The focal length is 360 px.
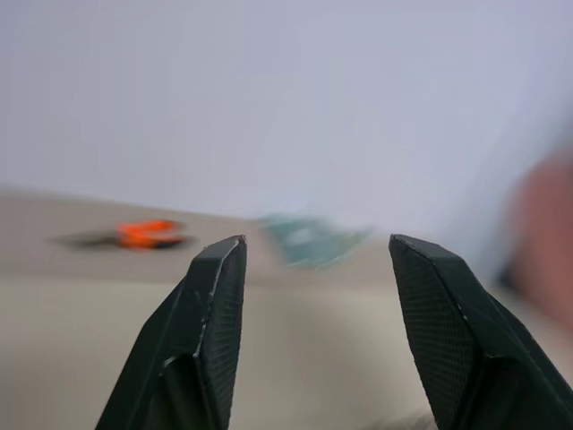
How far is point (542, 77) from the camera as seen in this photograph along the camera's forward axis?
0.779m

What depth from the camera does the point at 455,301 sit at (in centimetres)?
6.6

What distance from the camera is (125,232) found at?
463 millimetres

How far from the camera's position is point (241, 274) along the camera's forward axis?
95 millimetres

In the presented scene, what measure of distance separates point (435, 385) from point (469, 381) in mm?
13

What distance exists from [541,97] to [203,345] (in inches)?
39.19

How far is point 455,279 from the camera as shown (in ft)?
0.233

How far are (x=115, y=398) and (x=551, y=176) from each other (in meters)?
1.033

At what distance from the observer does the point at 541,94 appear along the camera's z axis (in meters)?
0.797

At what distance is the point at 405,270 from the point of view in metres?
0.092

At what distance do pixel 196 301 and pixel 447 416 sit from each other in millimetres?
53

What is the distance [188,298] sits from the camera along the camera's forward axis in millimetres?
68

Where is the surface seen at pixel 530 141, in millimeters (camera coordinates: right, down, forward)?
(601, -183, 861)

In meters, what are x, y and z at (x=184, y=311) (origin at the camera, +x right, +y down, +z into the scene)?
(-0.019, 0.018, 0.065)

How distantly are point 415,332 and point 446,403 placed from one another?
1.8 cm

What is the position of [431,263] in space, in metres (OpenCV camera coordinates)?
(0.031, 0.010, 0.076)

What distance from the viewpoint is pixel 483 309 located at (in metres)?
0.064

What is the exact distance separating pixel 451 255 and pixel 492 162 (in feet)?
3.024
